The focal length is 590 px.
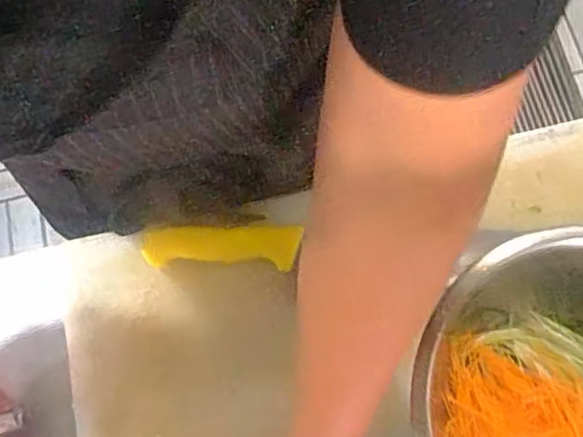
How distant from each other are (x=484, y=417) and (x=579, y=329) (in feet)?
0.377

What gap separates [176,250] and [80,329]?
0.357ft

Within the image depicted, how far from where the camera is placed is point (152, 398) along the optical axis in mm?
512

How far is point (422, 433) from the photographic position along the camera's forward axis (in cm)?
40.4

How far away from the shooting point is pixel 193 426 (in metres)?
0.505

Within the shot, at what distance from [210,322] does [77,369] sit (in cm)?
12.1

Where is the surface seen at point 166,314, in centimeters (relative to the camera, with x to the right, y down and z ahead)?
(-11.1, 8.7, 52.9)

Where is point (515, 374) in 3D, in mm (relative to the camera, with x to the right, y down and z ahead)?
(181, 126, 457)

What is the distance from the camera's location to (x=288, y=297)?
1.714ft

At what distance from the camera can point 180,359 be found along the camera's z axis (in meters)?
0.522

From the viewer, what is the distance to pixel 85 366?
51.7 centimetres

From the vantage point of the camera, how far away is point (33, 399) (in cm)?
53.5

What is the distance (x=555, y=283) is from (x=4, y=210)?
570 millimetres

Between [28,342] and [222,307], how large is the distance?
0.183m

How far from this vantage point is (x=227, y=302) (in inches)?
20.85

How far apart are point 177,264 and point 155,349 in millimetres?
77

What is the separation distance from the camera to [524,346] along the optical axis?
1.541ft

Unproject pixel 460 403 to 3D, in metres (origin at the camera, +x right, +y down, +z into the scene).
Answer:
(0.134, 0.147, 0.450)
